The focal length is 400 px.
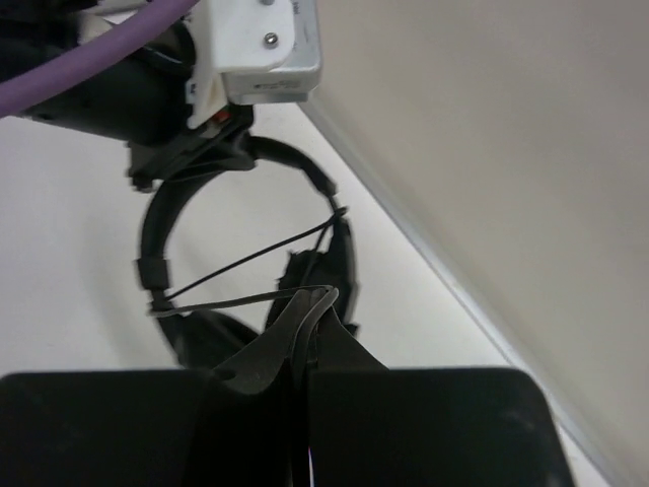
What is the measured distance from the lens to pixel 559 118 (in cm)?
42.3

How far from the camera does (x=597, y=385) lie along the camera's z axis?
1.799 ft

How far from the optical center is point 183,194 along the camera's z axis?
0.30 m

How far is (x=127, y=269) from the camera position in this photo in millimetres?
499

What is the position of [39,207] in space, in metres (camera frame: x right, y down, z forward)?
(-0.363, -0.049, 0.501)

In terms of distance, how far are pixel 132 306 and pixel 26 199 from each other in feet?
0.64

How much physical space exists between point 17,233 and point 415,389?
0.59 meters

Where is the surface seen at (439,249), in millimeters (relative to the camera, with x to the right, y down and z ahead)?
(185, 4, 655)

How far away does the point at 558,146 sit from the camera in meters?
0.44

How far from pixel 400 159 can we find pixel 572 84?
0.28 meters

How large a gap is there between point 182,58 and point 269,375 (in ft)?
0.58

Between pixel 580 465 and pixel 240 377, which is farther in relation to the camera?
pixel 580 465

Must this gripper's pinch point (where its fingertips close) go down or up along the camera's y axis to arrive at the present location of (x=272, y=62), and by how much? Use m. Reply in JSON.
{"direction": "up", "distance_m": 0.090}

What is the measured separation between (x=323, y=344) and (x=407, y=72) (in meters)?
0.53

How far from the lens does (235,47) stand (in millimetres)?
151

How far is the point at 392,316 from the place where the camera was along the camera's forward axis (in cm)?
57.8

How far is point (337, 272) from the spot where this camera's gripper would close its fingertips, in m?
0.12

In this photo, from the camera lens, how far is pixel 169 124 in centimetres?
20.6

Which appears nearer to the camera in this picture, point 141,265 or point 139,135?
point 139,135

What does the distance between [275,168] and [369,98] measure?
184mm

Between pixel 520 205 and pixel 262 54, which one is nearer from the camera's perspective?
pixel 262 54

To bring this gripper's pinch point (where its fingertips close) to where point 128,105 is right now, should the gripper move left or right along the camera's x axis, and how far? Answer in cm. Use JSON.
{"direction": "left", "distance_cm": 8.9}

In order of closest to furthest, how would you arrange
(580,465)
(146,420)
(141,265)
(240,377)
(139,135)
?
(146,420) < (240,377) < (139,135) < (141,265) < (580,465)

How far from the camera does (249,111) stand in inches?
8.03

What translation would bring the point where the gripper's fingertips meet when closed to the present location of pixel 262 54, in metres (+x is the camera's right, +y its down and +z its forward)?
(-0.019, -0.093, 0.003)

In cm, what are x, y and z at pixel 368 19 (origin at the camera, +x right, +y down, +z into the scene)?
(5.8, -31.3, 54.9)

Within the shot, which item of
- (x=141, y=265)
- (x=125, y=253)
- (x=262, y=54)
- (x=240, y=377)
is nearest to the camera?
(x=240, y=377)
